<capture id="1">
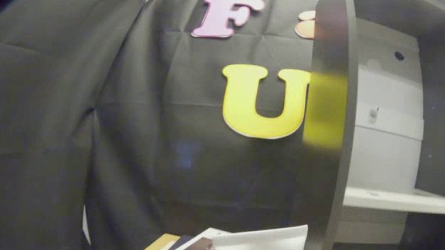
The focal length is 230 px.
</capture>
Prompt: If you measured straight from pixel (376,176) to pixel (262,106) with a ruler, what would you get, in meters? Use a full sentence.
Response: Between pixel (376,176) and pixel (262,106), the distance is 0.384 m.

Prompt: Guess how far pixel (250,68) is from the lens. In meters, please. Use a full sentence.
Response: Along the camera's viewing axis, pixel (250,68) is 0.662 m out.

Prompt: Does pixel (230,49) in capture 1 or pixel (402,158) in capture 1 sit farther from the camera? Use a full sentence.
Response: Between pixel (230,49) in capture 1 and pixel (402,158) in capture 1, the greater distance from the camera belongs to pixel (230,49) in capture 1.

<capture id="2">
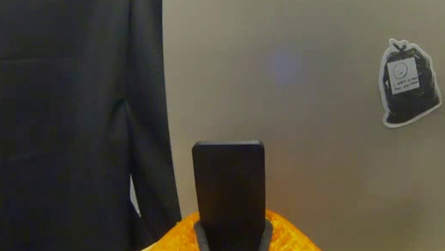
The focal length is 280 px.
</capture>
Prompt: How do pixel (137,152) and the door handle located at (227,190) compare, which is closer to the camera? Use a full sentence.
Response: Between pixel (137,152) and the door handle located at (227,190), the lens is nearest to the door handle located at (227,190).

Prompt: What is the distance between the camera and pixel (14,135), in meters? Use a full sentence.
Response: The camera's distance to pixel (14,135) comes out to 0.940 m.

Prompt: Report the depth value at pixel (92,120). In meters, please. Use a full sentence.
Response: The z-distance from the camera to pixel (92,120) is 1.053 m.

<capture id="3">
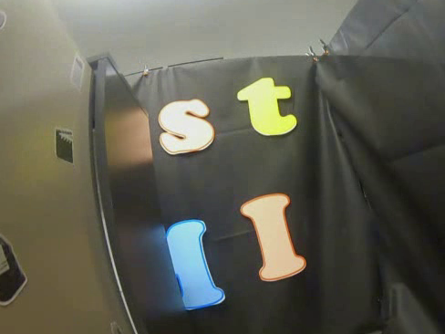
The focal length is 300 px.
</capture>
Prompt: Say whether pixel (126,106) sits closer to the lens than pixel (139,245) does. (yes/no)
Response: No.

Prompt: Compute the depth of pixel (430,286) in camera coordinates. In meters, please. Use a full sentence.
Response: The estimated depth of pixel (430,286) from the camera is 0.473 m.

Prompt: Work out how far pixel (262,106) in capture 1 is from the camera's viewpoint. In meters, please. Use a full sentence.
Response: The range from the camera to pixel (262,106) in capture 1 is 0.631 m.

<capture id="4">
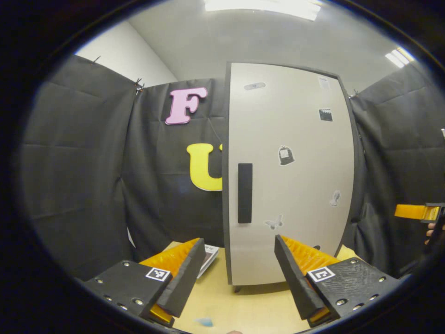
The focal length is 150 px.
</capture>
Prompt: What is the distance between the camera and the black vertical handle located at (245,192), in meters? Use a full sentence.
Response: The camera sees the black vertical handle located at (245,192) at a depth of 0.332 m.

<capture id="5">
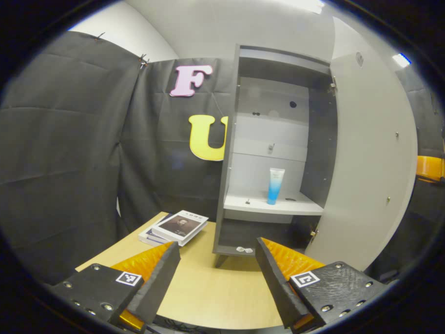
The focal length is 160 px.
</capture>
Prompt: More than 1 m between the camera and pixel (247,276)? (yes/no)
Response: No.

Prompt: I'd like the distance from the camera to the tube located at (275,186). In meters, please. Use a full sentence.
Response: The camera is separated from the tube located at (275,186) by 0.505 m.

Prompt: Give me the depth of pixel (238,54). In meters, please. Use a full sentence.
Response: The estimated depth of pixel (238,54) from the camera is 0.406 m.

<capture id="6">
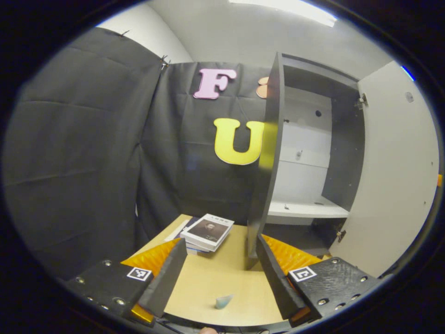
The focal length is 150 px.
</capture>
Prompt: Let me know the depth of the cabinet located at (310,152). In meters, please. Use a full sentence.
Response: The depth of the cabinet located at (310,152) is 0.676 m.

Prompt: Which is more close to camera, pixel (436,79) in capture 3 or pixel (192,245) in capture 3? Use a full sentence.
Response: Comparing pixel (436,79) in capture 3 and pixel (192,245) in capture 3, the smaller distance from the camera belongs to pixel (436,79) in capture 3.

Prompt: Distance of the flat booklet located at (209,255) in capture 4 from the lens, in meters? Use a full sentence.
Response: The image puts the flat booklet located at (209,255) in capture 4 at a depth of 0.644 m.

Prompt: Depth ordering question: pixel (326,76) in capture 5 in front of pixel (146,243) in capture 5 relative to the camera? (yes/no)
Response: Yes.

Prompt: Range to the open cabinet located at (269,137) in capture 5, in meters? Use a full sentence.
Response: By my estimate, the open cabinet located at (269,137) in capture 5 is 0.736 m from the camera.

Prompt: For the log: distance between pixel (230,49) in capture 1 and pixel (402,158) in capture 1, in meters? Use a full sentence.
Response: The segment joining pixel (230,49) in capture 1 and pixel (402,158) in capture 1 has a length of 0.593 m.

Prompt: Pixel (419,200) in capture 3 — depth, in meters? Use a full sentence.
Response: Pixel (419,200) in capture 3 lies at roughly 0.511 m from the camera.

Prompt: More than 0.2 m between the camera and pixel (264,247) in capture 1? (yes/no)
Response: No.

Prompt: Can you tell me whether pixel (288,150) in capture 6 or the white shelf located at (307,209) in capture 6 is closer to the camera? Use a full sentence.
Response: Between pixel (288,150) in capture 6 and the white shelf located at (307,209) in capture 6, the one more in the foreground is the white shelf located at (307,209) in capture 6.

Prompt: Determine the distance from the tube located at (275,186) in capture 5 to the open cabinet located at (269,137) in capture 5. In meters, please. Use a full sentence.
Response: The real-world distance between the tube located at (275,186) in capture 5 and the open cabinet located at (269,137) in capture 5 is approximately 0.334 m.

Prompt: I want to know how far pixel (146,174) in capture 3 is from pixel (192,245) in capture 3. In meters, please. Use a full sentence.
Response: A string stretched from pixel (146,174) in capture 3 to pixel (192,245) in capture 3 would measure 0.310 m.

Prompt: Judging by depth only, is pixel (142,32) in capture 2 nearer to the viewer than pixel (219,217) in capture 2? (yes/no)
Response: No.

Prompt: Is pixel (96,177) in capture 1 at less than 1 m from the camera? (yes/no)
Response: Yes.

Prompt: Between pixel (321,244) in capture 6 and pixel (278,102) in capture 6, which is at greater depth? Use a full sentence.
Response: From the camera's viewpoint, the farther of pixel (321,244) in capture 6 and pixel (278,102) in capture 6 is pixel (321,244) in capture 6.

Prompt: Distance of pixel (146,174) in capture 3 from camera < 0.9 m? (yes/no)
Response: Yes.

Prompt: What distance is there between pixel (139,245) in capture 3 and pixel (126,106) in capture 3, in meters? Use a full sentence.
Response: The estimated distance from pixel (126,106) in capture 3 to pixel (139,245) in capture 3 is 0.279 m.

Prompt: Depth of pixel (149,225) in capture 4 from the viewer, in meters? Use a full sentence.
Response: Pixel (149,225) in capture 4 lies at roughly 0.904 m from the camera.

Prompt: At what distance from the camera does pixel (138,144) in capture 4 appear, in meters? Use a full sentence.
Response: The distance from the camera to pixel (138,144) in capture 4 is 0.956 m.

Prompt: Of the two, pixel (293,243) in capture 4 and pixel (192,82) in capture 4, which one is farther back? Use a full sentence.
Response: When pixel (293,243) in capture 4 and pixel (192,82) in capture 4 are compared by camera distance, the farther is pixel (192,82) in capture 4.

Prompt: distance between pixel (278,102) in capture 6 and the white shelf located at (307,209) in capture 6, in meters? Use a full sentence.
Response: The 3D distance between pixel (278,102) in capture 6 and the white shelf located at (307,209) in capture 6 comes to 0.442 m.

